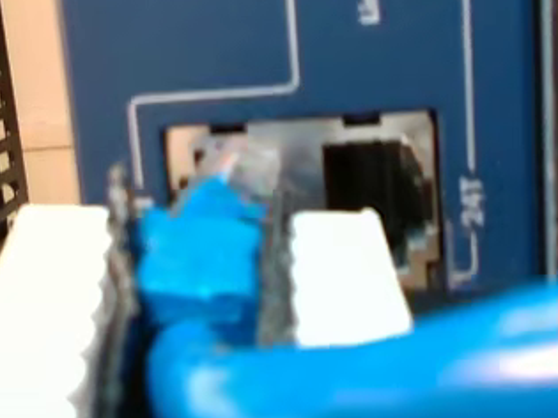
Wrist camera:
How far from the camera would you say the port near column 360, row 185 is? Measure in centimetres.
10.3
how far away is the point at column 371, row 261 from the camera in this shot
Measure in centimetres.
9.3
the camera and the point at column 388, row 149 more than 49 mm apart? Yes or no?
Yes
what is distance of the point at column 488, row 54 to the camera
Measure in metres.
0.099
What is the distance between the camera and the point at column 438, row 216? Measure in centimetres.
10.3
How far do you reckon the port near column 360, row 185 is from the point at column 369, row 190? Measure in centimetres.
0.1
